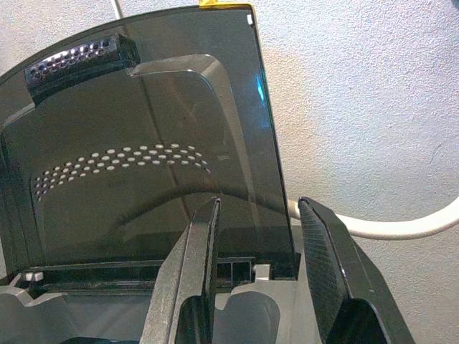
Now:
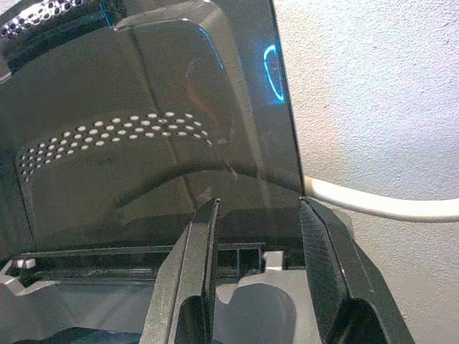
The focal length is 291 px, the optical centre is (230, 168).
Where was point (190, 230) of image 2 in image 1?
on the gripper
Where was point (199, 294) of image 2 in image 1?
on the gripper
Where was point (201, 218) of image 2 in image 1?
on the gripper
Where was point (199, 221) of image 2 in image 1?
on the gripper
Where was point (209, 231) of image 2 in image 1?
on the gripper
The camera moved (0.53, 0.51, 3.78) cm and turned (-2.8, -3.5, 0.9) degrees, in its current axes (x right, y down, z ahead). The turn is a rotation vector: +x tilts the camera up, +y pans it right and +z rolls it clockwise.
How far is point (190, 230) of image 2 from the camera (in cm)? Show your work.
Same point in image 1: it moves with the camera, so can't triangulate
Estimated depth ~ 8.6 cm
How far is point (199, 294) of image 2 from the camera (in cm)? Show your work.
Same point in image 1: it moves with the camera, so can't triangulate
Estimated depth ~ 6.9 cm
